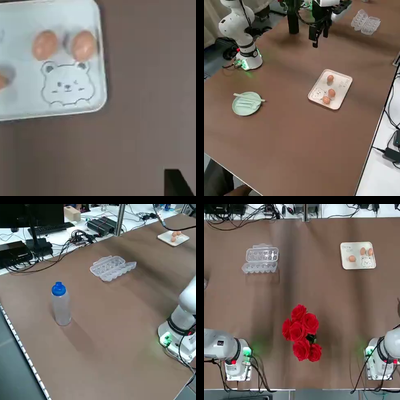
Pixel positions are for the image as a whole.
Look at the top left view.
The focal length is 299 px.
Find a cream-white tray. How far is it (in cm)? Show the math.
Location: (14, 105)
Edge pixels: (15, 2), (27, 118)
Size in the image = √((27 − 15)² + (118 − 2)²) = 117 px
True size ≈ 22.3 cm
Distance = focal length × true size ÷ size in the image = 299 × 22.3 ÷ 117 = 57.0 cm
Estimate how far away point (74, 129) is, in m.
0.583
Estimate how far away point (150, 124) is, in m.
0.586
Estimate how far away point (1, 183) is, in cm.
58.8
